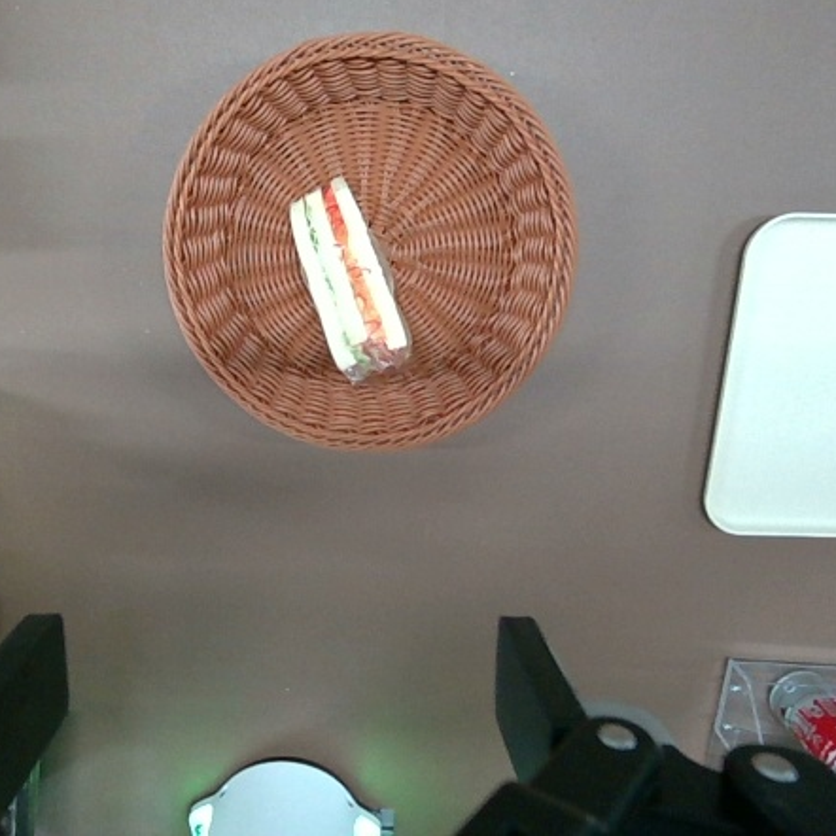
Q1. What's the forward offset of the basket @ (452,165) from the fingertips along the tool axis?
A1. 41 centimeters

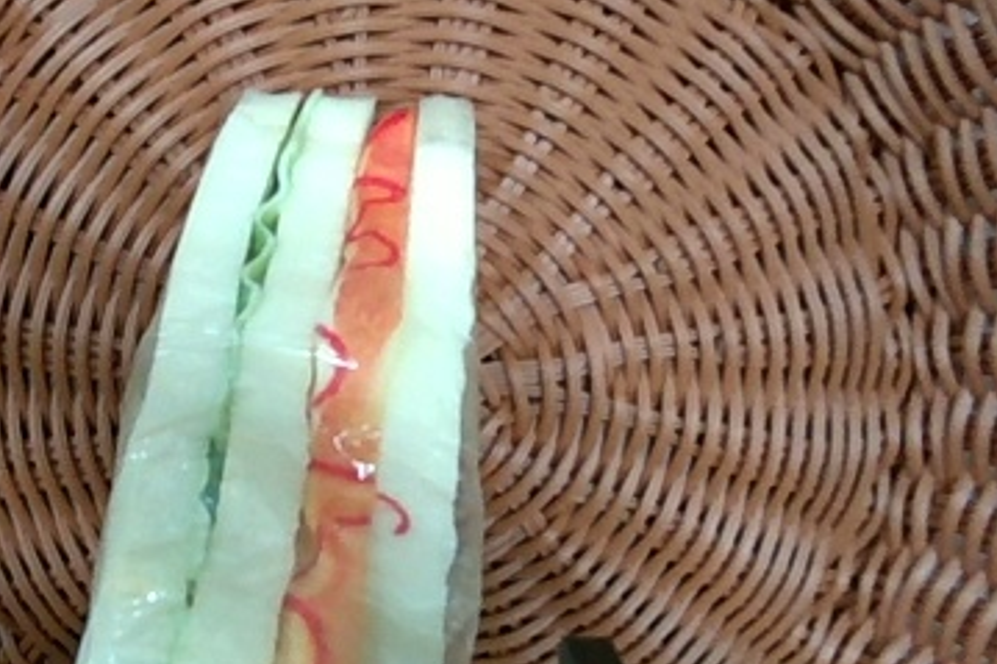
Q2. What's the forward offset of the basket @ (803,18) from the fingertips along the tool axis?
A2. 7 centimeters

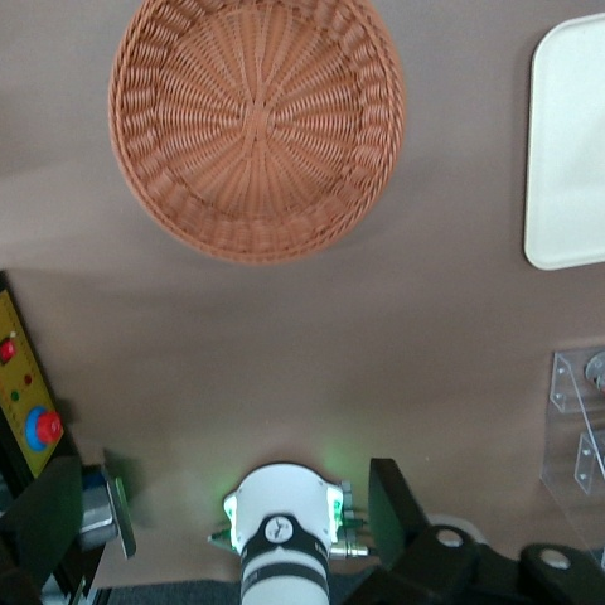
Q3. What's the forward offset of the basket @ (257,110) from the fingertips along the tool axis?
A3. 39 centimeters

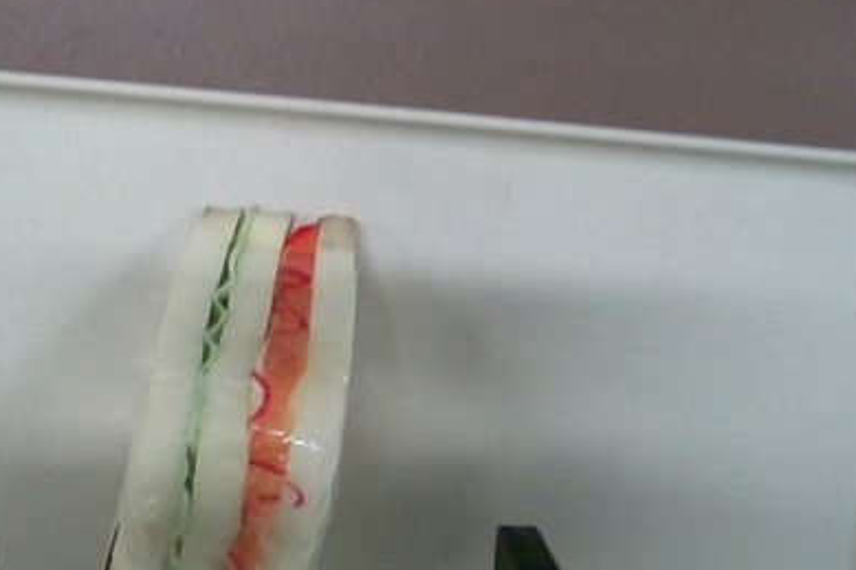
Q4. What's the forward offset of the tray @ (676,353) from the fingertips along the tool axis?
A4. 10 centimeters

